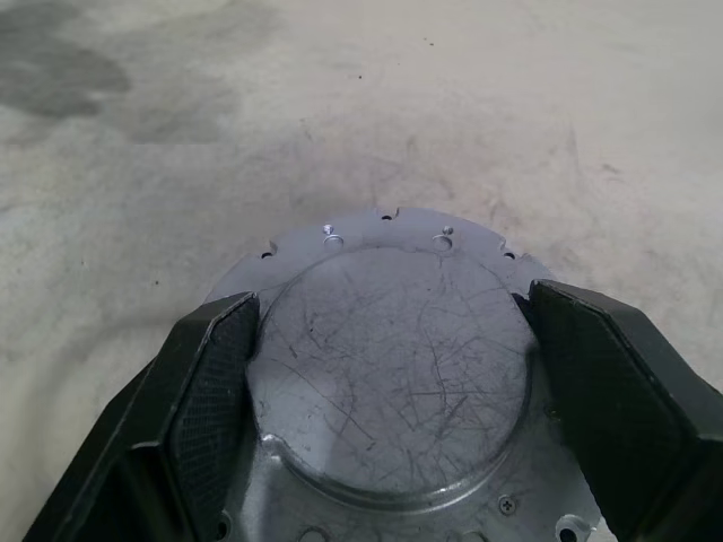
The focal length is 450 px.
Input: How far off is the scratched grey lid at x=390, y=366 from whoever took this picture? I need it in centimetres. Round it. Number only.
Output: 9
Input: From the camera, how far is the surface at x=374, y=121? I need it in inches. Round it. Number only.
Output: 7
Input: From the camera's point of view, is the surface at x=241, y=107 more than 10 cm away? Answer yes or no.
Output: Yes.
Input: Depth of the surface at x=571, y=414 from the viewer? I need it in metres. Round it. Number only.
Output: 0.08
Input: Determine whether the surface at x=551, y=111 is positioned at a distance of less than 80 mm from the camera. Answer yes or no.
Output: No.
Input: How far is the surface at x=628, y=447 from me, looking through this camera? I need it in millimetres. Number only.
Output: 64
